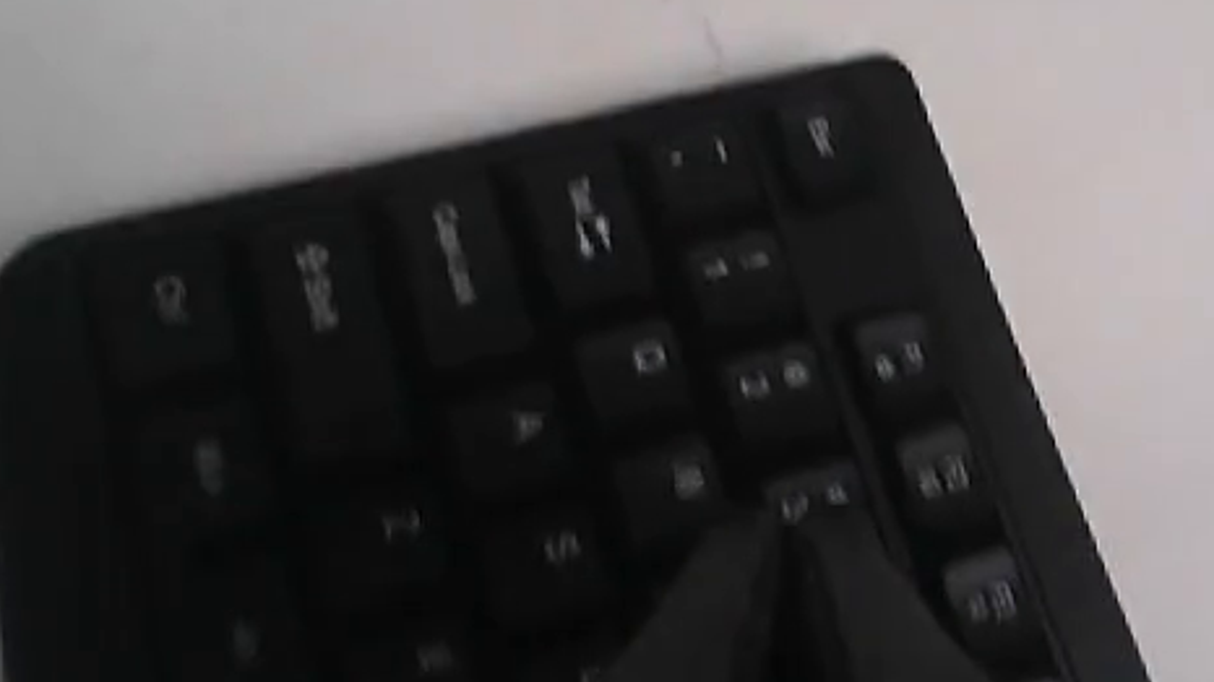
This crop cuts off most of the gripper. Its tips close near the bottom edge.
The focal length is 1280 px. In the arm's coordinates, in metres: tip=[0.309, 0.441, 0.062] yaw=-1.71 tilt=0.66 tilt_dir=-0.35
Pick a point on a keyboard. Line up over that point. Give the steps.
Keyboard: at (363, 449)
Going straight down, the gripper lands at: (685, 672)
Offset right in the image ≈ -0.046 m
Offset up in the image ≈ 0.028 m
Image right, in the arm's axes = (cos(yaw), sin(yaw)) = (cos(-1.71), sin(-1.71)) = (-0.139, -0.990)
Image up, in the arm's axes = (-sin(yaw), cos(yaw)) = (0.990, -0.139)
Move = offset right × image right + offset up × image up = -0.046 × (-0.139, -0.990) + 0.028 × (0.990, -0.139) = (0.034, 0.042) m
New position = tip + move = (0.309, 0.441) + (0.034, 0.042) = (0.343, 0.483) m
Length of the move = √(0.034² + 0.042²) = 0.054 m
Lined up already (within 0.02 m)? 0.054 ≥ 0.02, so no
